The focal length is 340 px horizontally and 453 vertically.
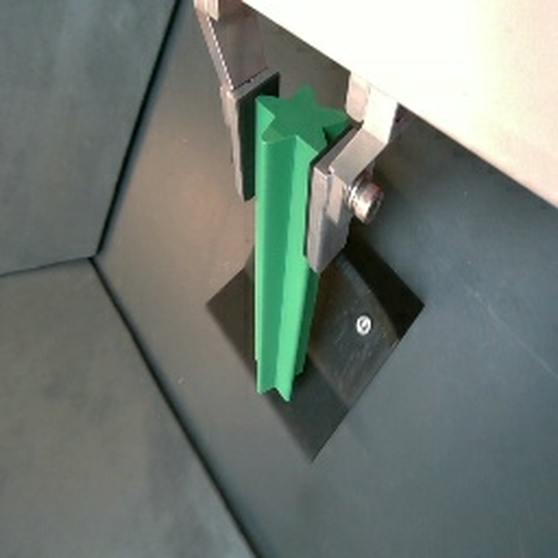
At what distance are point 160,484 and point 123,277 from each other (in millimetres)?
175

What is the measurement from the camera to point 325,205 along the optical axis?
0.366ft

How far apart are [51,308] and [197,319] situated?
19.2cm

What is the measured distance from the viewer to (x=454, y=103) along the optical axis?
0.065 metres

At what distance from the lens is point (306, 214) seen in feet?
0.412

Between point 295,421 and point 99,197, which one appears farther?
point 99,197

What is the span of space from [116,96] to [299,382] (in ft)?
0.888

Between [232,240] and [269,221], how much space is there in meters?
0.162

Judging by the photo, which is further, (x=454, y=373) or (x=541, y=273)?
(x=454, y=373)

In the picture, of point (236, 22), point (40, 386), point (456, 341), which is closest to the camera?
point (236, 22)

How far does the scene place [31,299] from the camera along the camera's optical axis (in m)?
0.395

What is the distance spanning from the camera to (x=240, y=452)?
31.6 cm

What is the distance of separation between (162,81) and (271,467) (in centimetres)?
29.1

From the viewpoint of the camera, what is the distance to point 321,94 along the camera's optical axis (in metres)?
0.246

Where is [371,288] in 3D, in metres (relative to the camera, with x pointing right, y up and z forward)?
(0.052, -0.004, 0.180)

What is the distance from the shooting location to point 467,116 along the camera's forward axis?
6.4 centimetres

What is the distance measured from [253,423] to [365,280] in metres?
0.169

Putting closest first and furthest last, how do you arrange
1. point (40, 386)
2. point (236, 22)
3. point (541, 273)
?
point (236, 22)
point (541, 273)
point (40, 386)

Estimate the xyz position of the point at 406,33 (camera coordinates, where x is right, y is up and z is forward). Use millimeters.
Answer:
(26, 36, 66)

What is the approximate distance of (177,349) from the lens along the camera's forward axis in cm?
35.0

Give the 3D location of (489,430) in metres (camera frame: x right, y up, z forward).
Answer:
(0.133, -0.070, 0.207)

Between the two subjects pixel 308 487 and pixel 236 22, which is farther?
pixel 308 487

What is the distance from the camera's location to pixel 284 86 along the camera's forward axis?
0.261 m
